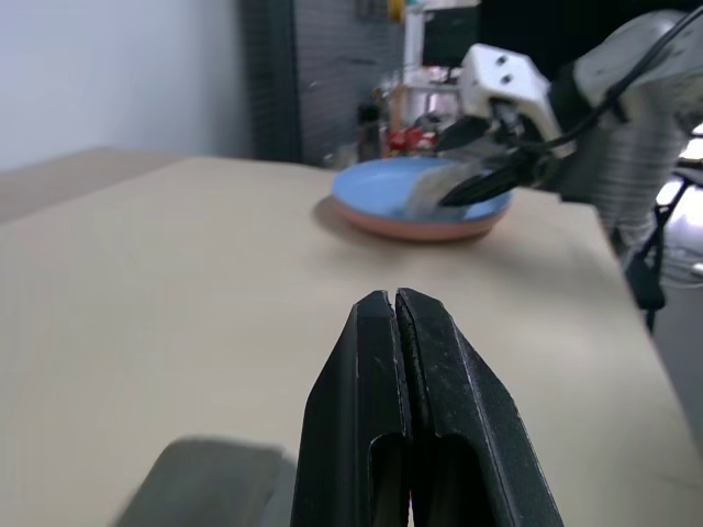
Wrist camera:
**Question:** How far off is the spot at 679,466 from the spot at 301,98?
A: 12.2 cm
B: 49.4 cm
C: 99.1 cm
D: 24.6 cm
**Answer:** C

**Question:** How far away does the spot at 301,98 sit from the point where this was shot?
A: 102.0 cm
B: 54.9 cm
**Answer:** A

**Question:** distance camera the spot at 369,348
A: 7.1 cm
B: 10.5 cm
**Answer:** A

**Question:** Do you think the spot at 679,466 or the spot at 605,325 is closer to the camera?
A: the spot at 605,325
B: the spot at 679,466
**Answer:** B

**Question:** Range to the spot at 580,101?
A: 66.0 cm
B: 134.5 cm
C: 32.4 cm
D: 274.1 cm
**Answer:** C

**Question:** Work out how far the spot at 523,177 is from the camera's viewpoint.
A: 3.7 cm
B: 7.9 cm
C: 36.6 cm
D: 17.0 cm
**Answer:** C

